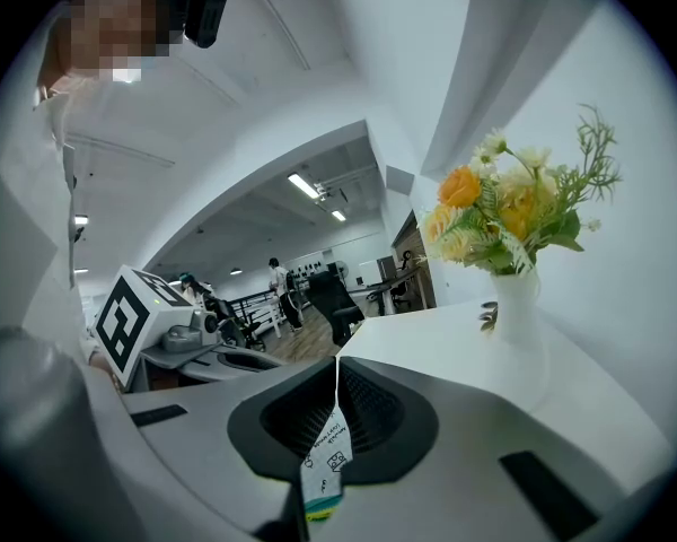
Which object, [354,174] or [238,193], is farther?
[354,174]

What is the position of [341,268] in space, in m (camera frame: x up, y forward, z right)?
(0.073, 4.467, 0.072)

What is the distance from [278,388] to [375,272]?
5.942 feet

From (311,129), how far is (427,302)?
2.79 meters

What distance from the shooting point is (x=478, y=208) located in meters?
0.10

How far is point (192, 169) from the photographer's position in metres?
1.69

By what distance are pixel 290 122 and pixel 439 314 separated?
187.8 centimetres

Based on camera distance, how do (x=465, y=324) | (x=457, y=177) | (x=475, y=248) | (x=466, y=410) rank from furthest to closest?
1. (x=465, y=324)
2. (x=475, y=248)
3. (x=457, y=177)
4. (x=466, y=410)

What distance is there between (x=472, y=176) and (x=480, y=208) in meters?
0.02

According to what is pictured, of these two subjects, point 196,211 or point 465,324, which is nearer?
point 465,324

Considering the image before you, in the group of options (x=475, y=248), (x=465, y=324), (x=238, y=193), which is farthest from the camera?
(x=238, y=193)

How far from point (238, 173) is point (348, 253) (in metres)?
3.28

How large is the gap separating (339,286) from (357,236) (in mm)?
2753

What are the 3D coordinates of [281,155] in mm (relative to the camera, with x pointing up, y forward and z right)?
(1036, 1307, -507)

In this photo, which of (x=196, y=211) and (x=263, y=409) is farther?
(x=196, y=211)

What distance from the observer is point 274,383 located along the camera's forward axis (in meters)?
0.06

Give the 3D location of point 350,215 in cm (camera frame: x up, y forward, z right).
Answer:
(147.0, 433.1, 30.9)

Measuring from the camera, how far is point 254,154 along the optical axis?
4.542ft

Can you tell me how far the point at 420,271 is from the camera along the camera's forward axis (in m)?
2.63

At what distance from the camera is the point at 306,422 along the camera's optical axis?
0.07 metres

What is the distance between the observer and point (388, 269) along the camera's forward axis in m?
1.95

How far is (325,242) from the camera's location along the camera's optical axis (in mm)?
4540

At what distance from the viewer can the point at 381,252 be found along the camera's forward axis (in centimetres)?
421.3
